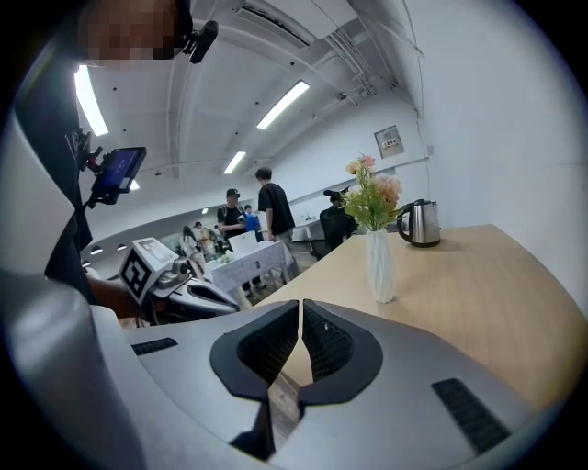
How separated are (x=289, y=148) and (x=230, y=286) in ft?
12.53

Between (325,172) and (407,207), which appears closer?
(407,207)

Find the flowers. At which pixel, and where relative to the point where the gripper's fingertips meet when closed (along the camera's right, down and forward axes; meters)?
[371,195], offset (0.158, -0.138, 0.166)

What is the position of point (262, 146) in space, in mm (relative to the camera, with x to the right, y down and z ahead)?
(-1141, -2648, 3620)

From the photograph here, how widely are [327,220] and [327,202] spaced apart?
2118mm

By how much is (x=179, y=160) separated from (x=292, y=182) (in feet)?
10.50

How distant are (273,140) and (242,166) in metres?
1.76

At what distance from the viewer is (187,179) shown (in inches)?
149.36

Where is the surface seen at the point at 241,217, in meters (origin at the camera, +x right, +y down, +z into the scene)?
(-0.854, -0.268, 1.887)

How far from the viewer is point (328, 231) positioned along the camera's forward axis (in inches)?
60.44

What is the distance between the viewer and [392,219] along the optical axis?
0.29 m

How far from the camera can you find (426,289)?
306 millimetres

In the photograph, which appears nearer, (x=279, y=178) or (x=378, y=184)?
(x=378, y=184)

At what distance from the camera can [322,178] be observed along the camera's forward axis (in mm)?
3272

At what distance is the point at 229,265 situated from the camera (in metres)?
1.33

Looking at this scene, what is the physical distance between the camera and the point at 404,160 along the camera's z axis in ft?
6.50

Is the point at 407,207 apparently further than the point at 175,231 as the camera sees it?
No

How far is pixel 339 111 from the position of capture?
7.776 ft
